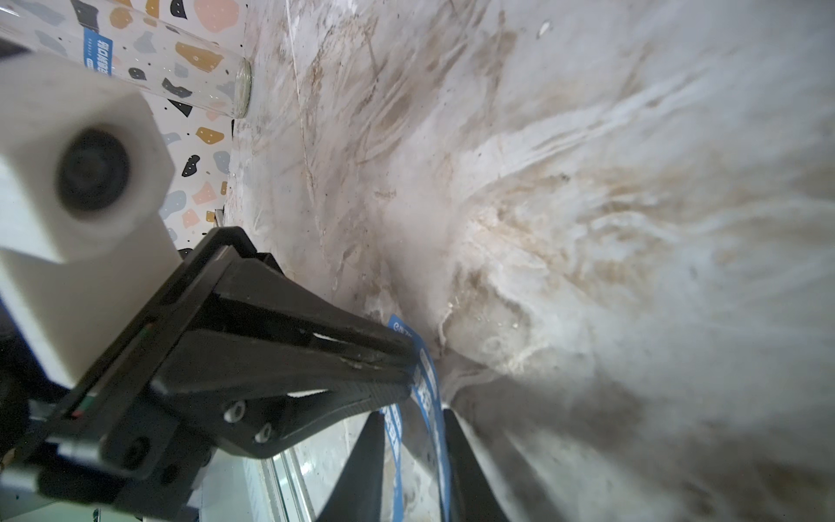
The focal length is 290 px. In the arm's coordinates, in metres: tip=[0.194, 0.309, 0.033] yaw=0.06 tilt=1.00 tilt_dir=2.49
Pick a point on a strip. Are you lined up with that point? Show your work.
Strip: pixel (426, 388)
Going straight down, the gripper lands at: (452, 412)
Offset right in the image ≈ -0.011 m
Offset up in the image ≈ 0.006 m
Image right, in the arm's axes = (cos(yaw), sin(yaw)) = (cos(0.06), sin(0.06)) = (0.998, 0.060)
Image up, in the arm's axes = (-sin(yaw), cos(yaw)) = (-0.060, 0.998)
Move = offset right · image right + offset up · image up = -0.011 · (0.998, 0.060) + 0.006 · (-0.060, 0.998) = (-0.011, 0.005) m
Target = tip + move = (0.194, 0.309) + (-0.011, 0.005) = (0.183, 0.314) m
Distance to move = √((-0.011)² + 0.005²) = 0.012 m
Lined up (within 0.02 m)? 0.012 < 0.02, so yes
